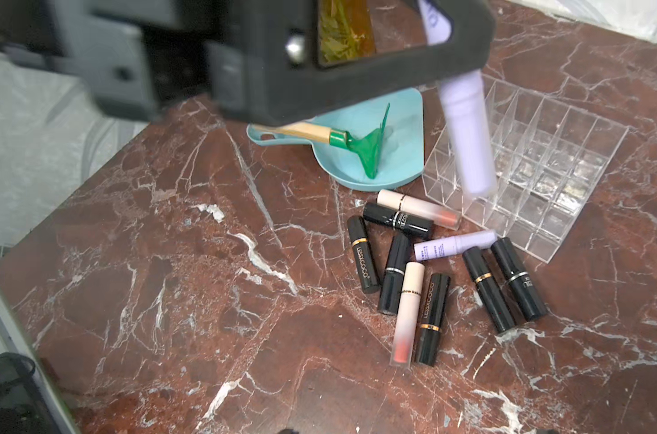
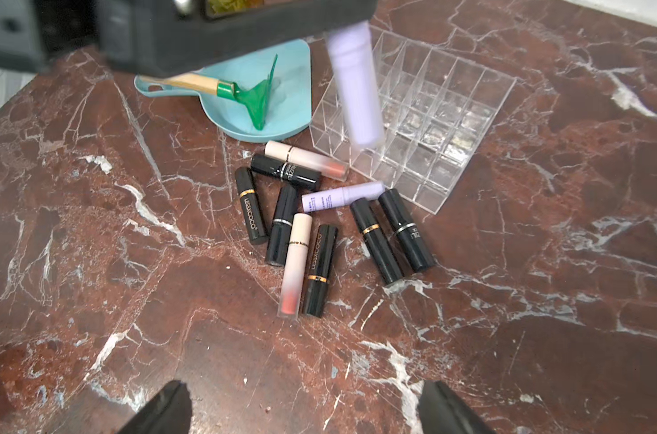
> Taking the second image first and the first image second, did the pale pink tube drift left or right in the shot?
Right
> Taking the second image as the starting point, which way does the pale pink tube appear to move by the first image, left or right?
Right
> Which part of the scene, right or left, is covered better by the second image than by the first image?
Right
